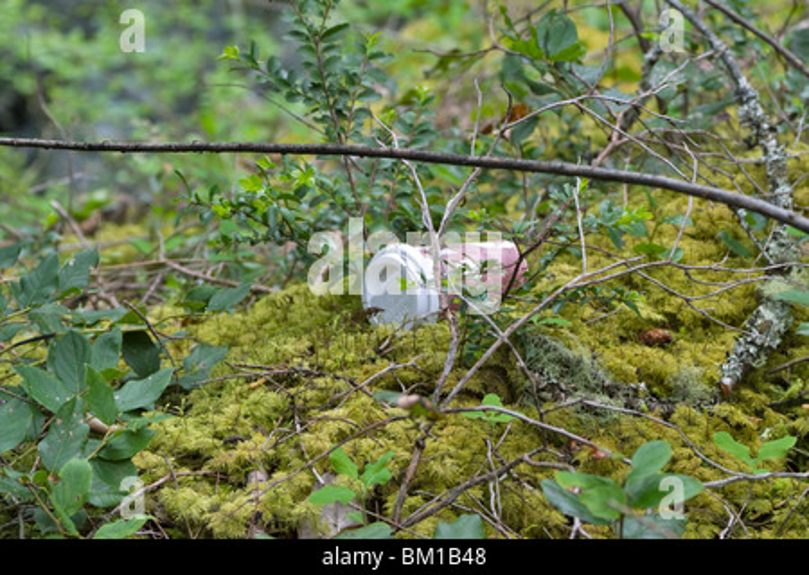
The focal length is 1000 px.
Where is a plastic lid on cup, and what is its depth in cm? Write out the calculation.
Location: (400, 288)
Edges: (392, 245), (407, 326)
Span in the image = √((407 - 392)² + (326 - 245)²) = 82 px
Actual span ≈ 8.0 cm
Distance = focal length × actual span / span in the image = 1000 × 8.0 / 82 = 97.6 cm
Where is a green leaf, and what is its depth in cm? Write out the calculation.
Location: (65, 435)
Edges: (49, 468), (80, 399)
Span in the image = √((80 - 49)² + (468 - 399)²) = 76 px
Actual span ≈ 5.7 cm
Distance = focal length × actual span / span in the image = 1000 × 5.7 / 76 = 75.0 cm
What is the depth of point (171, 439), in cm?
86.1
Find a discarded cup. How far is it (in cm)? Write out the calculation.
Location: (457, 284)
Edges: (364, 293), (527, 266)
Span in the image = √((527 - 364)² + (293 - 266)²) = 165 px
Actual span ≈ 15.8 cm
Distance = focal length × actual span / span in the image = 1000 × 15.8 / 165 = 95.8 cm
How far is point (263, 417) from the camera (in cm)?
88.0
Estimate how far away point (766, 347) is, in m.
0.917
